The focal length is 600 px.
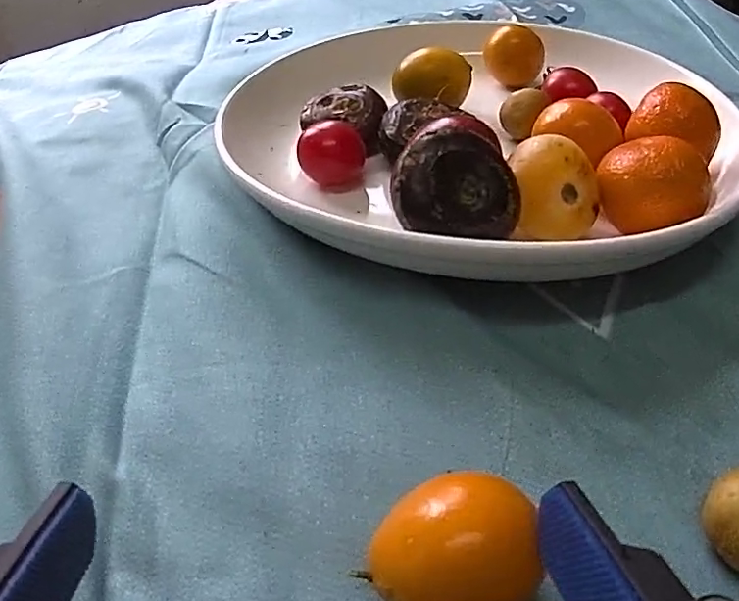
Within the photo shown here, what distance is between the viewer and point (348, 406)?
17.6 centimetres

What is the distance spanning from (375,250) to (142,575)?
12.1 cm

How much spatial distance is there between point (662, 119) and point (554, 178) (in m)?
0.070

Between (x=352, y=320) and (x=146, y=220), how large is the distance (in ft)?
0.383

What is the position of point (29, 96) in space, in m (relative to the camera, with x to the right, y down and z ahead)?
(-0.283, -0.176, 0.430)

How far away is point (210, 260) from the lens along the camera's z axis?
0.760 ft

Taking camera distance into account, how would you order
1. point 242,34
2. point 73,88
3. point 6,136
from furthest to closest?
point 242,34 → point 73,88 → point 6,136

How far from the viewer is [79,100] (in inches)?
14.80

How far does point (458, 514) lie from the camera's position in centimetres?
12.1

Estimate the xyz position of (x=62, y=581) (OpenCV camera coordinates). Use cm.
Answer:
(-5.3, 4.9, 8.7)

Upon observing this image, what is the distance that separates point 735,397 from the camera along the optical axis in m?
0.164

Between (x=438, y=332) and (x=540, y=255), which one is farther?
(x=438, y=332)

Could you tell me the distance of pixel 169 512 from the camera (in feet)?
0.493

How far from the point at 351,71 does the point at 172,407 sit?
241 mm

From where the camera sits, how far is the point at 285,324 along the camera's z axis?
0.665 ft

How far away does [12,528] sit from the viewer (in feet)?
0.474

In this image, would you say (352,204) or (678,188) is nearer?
(678,188)

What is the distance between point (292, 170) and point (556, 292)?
13.4cm

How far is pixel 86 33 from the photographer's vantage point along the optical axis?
925 millimetres

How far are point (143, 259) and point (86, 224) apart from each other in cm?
4.6

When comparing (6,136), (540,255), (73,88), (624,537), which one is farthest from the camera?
(73,88)

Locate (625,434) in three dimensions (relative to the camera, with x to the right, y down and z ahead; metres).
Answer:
(0.075, 0.038, 0.160)

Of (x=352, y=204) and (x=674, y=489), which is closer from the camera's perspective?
(x=674, y=489)
